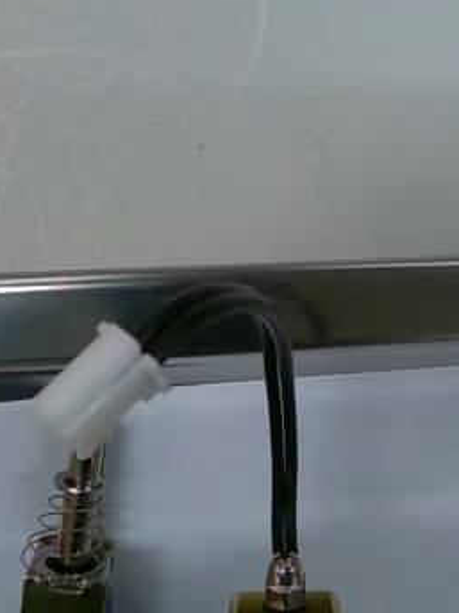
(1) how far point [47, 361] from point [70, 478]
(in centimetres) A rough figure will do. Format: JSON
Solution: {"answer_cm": 3}
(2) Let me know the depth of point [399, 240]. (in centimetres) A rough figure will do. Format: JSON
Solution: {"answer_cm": 13}
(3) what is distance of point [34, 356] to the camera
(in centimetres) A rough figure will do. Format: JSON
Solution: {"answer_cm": 10}
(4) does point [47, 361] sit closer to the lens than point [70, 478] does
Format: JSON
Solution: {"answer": true}
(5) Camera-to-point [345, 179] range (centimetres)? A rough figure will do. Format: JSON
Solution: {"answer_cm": 13}
